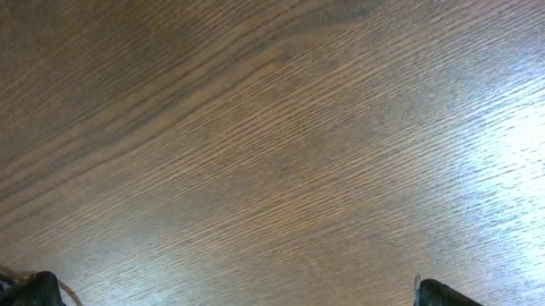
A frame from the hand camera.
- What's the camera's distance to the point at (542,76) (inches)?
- 7.4 inches
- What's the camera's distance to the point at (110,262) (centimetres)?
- 25.1 centimetres
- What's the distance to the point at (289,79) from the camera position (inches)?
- 7.7 inches
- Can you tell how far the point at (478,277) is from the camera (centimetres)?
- 23.6 centimetres
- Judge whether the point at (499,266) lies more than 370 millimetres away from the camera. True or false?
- false
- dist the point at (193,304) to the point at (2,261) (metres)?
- 0.149 metres
